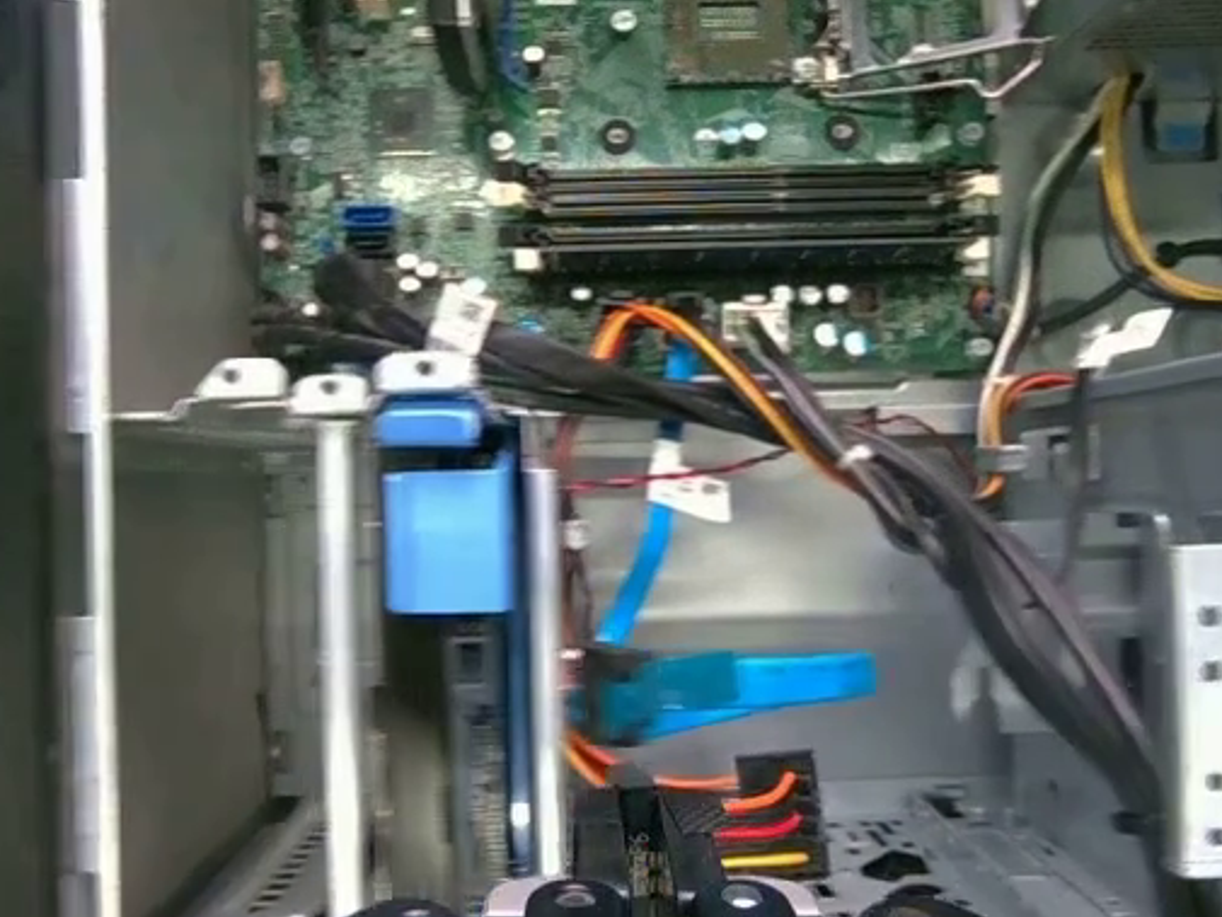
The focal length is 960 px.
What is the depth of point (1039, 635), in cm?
21.9
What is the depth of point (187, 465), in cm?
26.6
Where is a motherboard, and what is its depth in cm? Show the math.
Position in the image: (577, 93)
Edge pixels: (263, 120), (991, 126)
Size in pixels = sqrt((991 - 263)**2 + (126 - 120)**2) = 728 px
Physical size ~ 24.4 cm
Depth = focal length * physical size / size in pixels = 960 * 24.4 / 728 = 32.2 cm
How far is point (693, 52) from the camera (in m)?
0.32
